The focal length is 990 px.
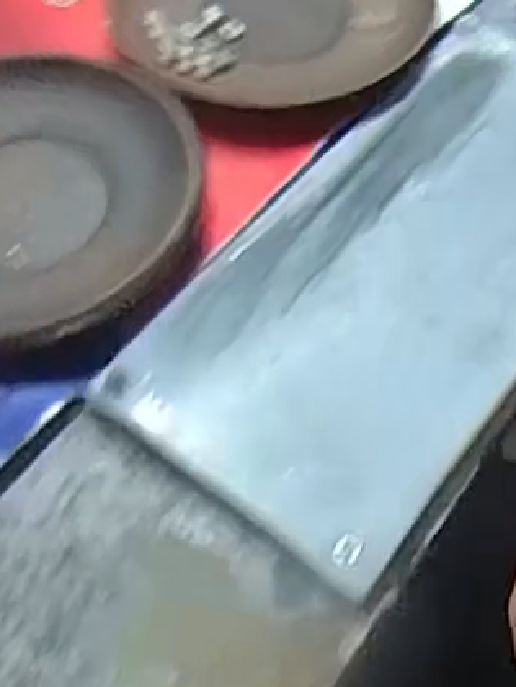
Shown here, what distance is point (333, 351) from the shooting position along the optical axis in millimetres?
278

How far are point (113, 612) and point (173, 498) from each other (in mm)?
31

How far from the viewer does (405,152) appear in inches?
12.42

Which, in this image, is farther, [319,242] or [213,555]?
[319,242]

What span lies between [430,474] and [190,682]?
0.079 meters

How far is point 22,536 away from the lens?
0.264m

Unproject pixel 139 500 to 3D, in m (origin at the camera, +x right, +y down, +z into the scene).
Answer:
(-0.030, 0.041, 0.265)

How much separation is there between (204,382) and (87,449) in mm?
35

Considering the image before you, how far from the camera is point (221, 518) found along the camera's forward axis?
25.9 cm

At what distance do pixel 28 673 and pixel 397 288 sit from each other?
0.461 feet

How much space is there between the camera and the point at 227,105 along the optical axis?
1.055ft

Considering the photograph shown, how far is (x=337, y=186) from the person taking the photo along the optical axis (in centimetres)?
30.9

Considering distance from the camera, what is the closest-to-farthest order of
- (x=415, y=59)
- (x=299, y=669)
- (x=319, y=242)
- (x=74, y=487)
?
(x=299, y=669) < (x=74, y=487) < (x=319, y=242) < (x=415, y=59)

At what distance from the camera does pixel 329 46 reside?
34.9 centimetres

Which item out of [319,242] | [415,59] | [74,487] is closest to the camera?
[74,487]

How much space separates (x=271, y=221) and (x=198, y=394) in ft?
0.206

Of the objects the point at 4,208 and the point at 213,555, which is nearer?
the point at 213,555

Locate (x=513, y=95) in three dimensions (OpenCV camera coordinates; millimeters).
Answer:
(88, -85, 329)

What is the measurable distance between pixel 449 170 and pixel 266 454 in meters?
0.115

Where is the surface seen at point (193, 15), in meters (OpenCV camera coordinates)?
(-0.024, -0.120, 0.359)

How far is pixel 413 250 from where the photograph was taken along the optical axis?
297 millimetres

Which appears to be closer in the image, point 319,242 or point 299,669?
point 299,669

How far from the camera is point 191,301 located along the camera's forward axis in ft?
0.941
